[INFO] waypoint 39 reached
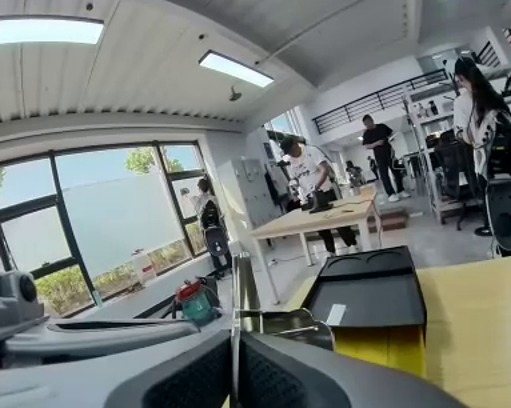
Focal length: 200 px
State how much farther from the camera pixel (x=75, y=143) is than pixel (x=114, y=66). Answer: 4.5 ft
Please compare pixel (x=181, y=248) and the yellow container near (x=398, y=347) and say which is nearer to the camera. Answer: The yellow container near (x=398, y=347)
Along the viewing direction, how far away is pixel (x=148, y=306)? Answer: 22.1 ft
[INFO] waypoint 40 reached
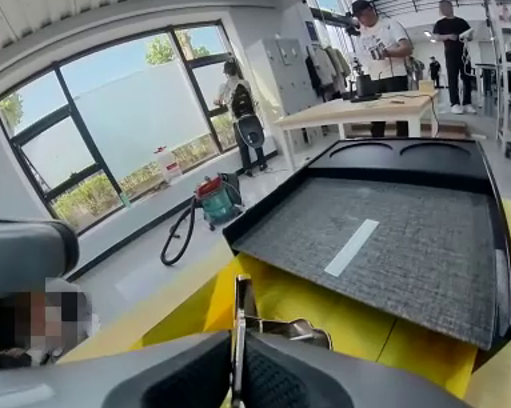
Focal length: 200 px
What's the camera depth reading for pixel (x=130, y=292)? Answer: 14.7 ft
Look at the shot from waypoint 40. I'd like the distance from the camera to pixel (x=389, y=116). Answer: 8.3 ft
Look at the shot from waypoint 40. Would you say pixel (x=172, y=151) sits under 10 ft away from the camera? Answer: No
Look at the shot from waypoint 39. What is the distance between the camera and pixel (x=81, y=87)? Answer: 16.3 ft
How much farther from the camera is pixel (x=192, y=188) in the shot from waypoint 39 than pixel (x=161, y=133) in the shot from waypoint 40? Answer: 9.2 ft
